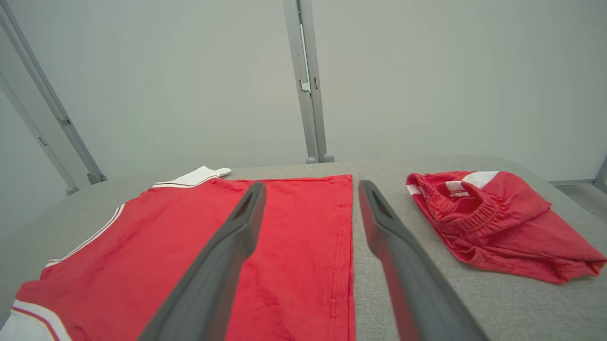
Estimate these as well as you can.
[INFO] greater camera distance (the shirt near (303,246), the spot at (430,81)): the spot at (430,81)
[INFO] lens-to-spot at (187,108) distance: 0.788 m
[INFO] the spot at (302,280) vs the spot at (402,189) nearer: the spot at (302,280)
